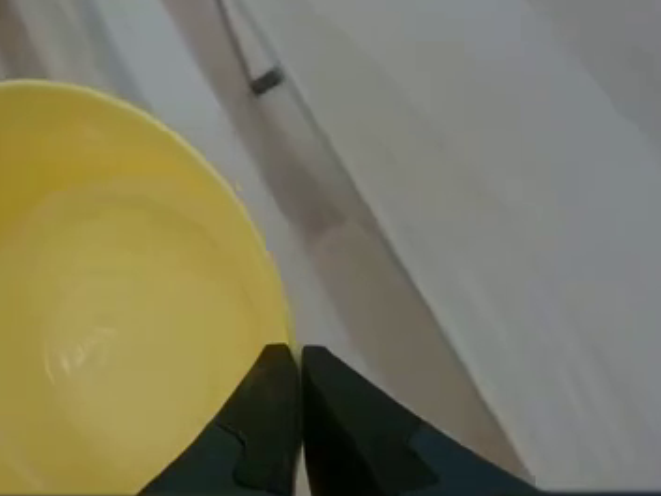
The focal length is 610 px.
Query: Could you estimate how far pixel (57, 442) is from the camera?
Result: The depth is 15 centimeters.
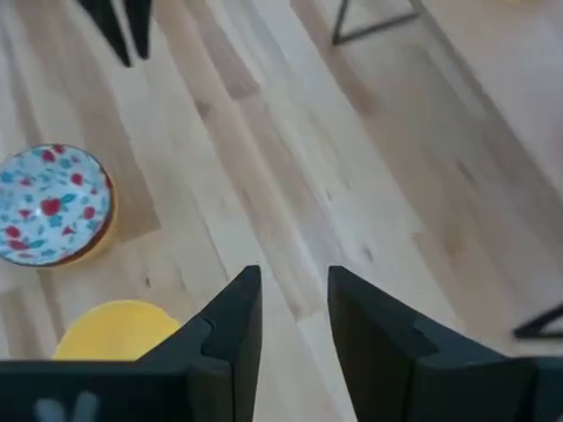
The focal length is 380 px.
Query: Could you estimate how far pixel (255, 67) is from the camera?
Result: The depth is 48 centimeters.
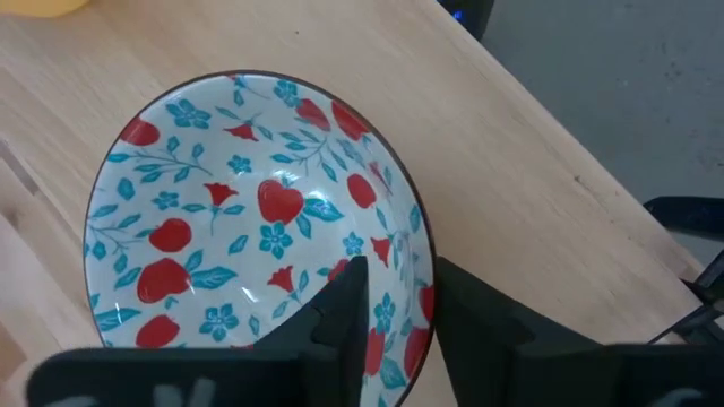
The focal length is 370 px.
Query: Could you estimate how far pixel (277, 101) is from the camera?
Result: The depth is 11 centimeters.
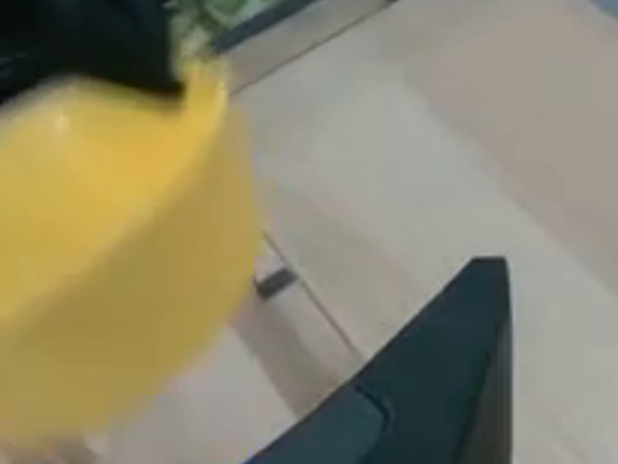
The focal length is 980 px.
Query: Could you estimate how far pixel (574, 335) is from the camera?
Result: The depth is 37 centimeters.
